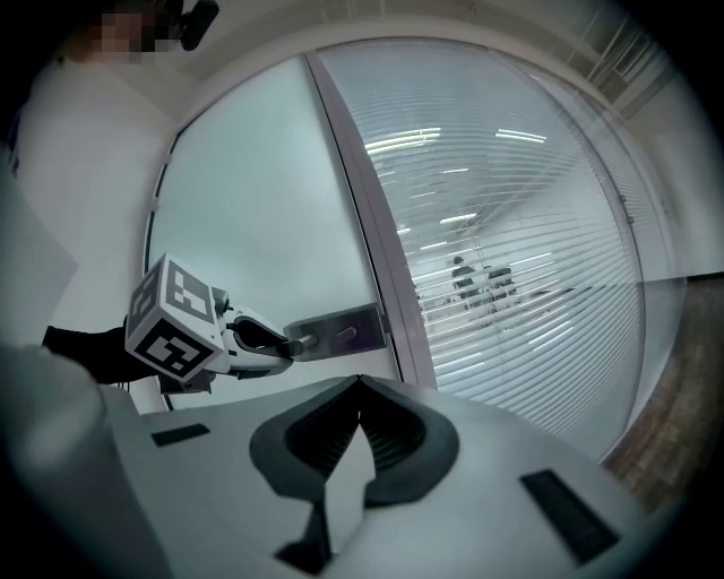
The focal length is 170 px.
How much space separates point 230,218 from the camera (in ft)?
1.179

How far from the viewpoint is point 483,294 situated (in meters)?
0.279

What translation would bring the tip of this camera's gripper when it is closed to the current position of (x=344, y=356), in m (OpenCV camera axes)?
(-0.028, 0.075, 0.205)

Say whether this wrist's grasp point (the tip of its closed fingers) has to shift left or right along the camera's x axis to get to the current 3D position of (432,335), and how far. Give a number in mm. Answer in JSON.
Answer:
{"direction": "right", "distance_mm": 131}

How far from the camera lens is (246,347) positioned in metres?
0.172

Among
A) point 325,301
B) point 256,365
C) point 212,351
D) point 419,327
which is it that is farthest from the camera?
point 325,301

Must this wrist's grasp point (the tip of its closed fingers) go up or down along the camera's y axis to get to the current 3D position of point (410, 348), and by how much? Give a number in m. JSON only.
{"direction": "down", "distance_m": 0.045}

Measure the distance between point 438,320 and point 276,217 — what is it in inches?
15.62

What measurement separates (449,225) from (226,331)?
386 millimetres

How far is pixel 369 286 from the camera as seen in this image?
0.311 m

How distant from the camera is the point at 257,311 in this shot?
336mm

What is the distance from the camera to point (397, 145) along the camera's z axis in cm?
30.9

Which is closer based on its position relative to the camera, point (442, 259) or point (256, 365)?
point (256, 365)

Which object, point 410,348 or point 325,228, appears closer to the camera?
point 410,348

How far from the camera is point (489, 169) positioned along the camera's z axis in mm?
286

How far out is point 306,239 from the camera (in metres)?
0.330

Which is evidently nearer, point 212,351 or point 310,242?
point 212,351

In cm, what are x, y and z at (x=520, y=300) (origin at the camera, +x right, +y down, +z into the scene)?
(31.7, 2.1, 26.9)

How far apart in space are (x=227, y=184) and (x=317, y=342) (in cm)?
51.3

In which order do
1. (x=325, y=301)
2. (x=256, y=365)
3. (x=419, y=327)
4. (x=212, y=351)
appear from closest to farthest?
(x=212, y=351)
(x=256, y=365)
(x=419, y=327)
(x=325, y=301)

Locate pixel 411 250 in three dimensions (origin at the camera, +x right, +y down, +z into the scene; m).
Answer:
(0.087, -0.071, 0.296)

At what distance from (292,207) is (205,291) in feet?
0.913

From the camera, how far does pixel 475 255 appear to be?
11.19 inches

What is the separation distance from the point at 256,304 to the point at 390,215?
331 millimetres

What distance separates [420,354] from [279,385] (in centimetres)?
29.9

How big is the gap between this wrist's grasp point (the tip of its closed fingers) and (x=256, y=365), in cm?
13.4

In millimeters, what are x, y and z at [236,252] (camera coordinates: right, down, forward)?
(-301, -89, 350)
